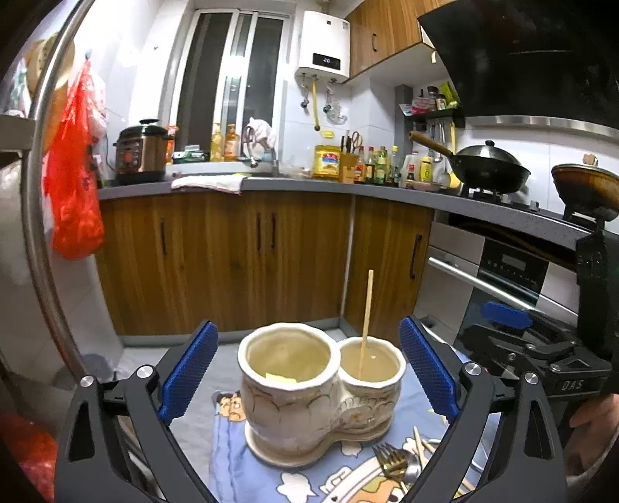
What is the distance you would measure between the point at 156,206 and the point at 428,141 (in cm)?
101.3

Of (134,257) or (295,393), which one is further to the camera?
(134,257)

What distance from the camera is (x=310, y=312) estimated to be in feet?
3.924

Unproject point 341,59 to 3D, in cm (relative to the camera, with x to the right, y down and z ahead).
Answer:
(20.6, -130.2, 117.4)

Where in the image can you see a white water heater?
(323, 47)

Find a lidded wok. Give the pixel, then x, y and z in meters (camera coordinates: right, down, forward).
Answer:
[489,166], at (0.606, -0.299, 0.592)

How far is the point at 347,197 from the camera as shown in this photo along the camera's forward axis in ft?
3.497

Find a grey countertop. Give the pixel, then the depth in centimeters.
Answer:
(310, 186), 96.5 centimeters

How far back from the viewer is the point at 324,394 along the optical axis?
6.54 inches

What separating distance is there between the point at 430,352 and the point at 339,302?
3.877 feet

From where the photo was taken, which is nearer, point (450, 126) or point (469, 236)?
point (469, 236)

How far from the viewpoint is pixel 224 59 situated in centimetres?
119.0

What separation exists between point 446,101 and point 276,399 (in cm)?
140.5

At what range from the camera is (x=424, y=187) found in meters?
1.119

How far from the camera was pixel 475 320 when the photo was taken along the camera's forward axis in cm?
51.1

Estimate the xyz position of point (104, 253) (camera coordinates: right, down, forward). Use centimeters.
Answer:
(-87.6, -0.9, 73.6)

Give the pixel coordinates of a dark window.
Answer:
[228,77]

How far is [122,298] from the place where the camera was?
820 millimetres

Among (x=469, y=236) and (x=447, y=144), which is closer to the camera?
(x=469, y=236)

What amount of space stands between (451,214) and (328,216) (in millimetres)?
546

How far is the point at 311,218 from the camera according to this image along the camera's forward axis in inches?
40.85

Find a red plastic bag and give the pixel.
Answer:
(76, 182)

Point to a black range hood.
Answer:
[534, 58]
